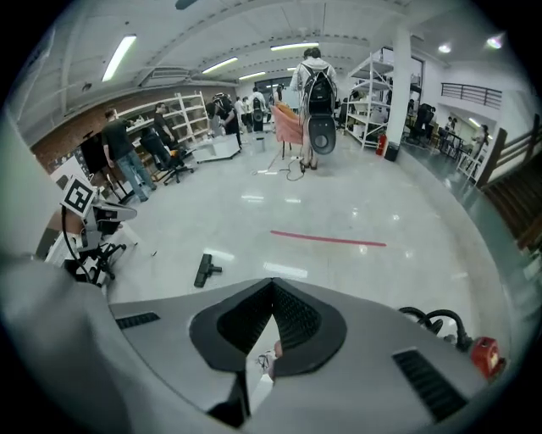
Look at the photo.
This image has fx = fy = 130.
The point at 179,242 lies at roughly 1.018 m from the camera.
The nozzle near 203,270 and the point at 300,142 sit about 2.019 m from each other.
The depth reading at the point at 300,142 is 1.789 m.
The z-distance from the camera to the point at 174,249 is 0.962 m.
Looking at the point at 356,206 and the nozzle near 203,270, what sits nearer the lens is the nozzle near 203,270.
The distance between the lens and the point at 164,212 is 1.400 m.
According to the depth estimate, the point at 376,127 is 1.950 m from the camera.
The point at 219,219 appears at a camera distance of 1.179 m.
